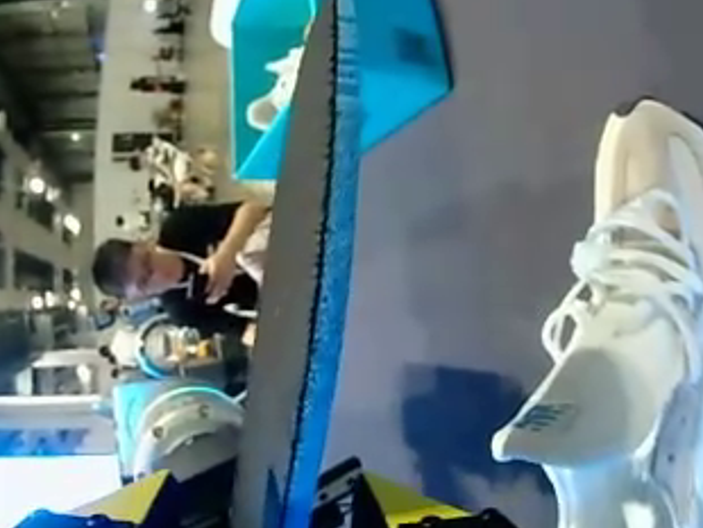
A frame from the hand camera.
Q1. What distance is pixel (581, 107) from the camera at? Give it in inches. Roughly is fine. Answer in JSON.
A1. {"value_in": 12}

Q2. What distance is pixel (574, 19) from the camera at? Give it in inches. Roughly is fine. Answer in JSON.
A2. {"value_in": 12}

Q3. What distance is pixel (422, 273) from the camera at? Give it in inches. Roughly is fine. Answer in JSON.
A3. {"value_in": 20}

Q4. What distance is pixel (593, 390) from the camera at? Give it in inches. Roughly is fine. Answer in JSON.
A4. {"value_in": 6}

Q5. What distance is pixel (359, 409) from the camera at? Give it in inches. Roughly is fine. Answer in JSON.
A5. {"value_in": 26}

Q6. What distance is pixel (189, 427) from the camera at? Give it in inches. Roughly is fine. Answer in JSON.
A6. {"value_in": 11}

